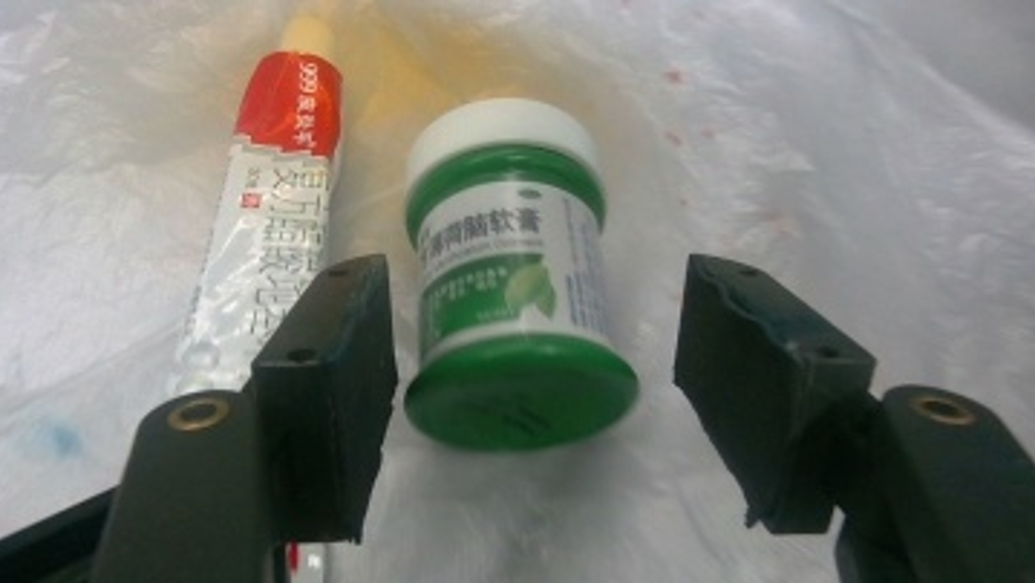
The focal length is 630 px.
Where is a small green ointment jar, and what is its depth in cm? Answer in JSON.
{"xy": [523, 385], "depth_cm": 9.8}
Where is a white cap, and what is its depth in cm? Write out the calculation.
Pixel: (497, 122)
Endpoints: (414, 146), (589, 135)
Size in the image = sqrt((589 - 414)^2 + (146 - 135)^2) = 175 px
Real size ≈ 3.4 cm
Depth = focal length * real size / size in the image = 630 * 3.4 / 175 = 12.2 cm
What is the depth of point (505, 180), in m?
0.109
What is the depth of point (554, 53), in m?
0.183
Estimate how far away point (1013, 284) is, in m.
0.157
